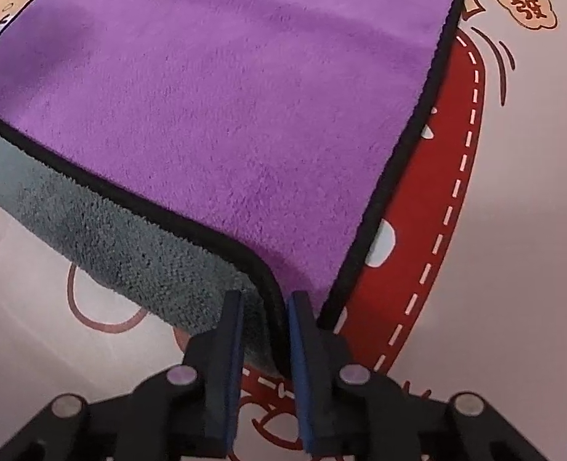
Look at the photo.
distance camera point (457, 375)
Looks like 132 mm.
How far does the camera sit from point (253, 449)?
130 mm.
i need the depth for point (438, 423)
The depth is 70 mm.
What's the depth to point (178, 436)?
It's roughly 66 mm from the lens.
